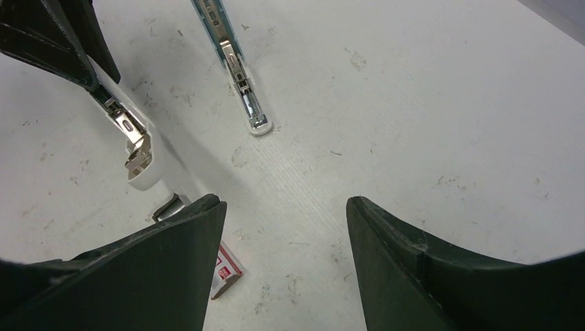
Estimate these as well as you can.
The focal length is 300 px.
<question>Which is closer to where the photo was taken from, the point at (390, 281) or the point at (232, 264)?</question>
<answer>The point at (390, 281).</answer>
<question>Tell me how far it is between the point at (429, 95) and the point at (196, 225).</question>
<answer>About 329 mm.</answer>
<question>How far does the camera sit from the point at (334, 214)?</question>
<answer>About 322 mm.</answer>
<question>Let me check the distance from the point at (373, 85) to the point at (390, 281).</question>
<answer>About 311 mm.</answer>
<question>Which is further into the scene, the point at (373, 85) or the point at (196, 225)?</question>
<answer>The point at (373, 85).</answer>
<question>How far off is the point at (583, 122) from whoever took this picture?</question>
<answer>About 323 mm.</answer>
